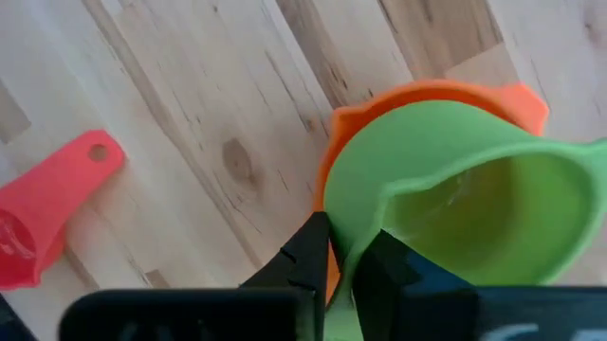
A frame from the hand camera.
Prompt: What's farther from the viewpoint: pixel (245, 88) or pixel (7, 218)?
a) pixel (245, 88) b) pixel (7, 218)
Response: b

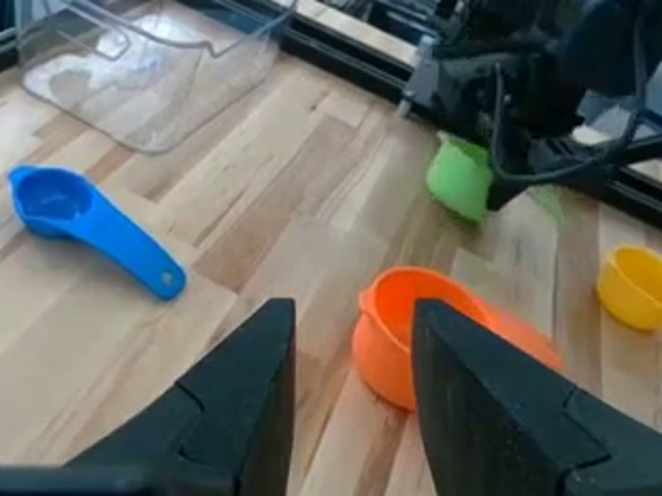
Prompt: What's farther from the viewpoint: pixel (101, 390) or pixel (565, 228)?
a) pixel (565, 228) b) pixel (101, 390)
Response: a

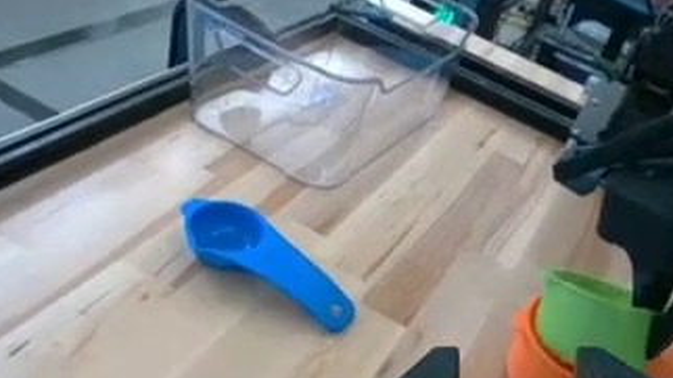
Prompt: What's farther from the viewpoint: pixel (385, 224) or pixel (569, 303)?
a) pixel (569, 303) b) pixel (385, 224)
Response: b

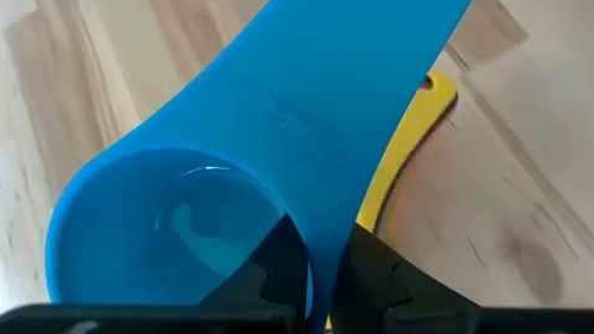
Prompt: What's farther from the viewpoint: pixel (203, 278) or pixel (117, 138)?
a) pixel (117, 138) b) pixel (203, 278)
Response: a

